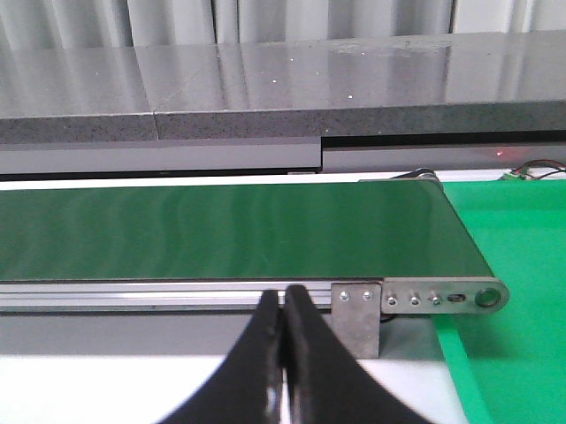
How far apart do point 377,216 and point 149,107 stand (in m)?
0.377

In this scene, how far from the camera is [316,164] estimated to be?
2.014 ft

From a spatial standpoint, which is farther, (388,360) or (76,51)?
(76,51)

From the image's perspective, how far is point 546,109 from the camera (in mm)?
543

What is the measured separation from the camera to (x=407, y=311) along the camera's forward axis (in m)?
0.298

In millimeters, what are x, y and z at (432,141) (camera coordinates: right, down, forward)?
(208, -82, 596)

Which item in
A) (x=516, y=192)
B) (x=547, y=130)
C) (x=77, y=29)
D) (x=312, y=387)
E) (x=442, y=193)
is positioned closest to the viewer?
(x=312, y=387)

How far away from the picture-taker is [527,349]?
1.055 feet

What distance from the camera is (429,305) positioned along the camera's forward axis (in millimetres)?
294

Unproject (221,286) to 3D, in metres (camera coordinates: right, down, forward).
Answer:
(-0.041, 0.060, 0.305)

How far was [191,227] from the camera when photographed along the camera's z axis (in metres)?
0.368

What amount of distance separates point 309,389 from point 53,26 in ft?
4.410

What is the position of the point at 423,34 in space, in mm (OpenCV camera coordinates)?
(349, -408, 1073)

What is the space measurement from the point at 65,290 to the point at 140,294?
53mm

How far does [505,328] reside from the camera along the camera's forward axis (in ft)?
1.116

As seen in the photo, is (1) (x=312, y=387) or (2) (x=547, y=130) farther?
(2) (x=547, y=130)

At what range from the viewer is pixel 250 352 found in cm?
8.2

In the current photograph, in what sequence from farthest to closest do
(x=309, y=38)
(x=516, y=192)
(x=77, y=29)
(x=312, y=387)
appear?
(x=77, y=29) > (x=309, y=38) > (x=516, y=192) > (x=312, y=387)

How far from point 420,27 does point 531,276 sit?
0.840 m

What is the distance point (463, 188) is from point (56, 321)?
429mm

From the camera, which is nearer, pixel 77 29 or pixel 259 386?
pixel 259 386

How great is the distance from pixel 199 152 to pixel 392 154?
26.7 cm

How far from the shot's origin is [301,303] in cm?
10.2
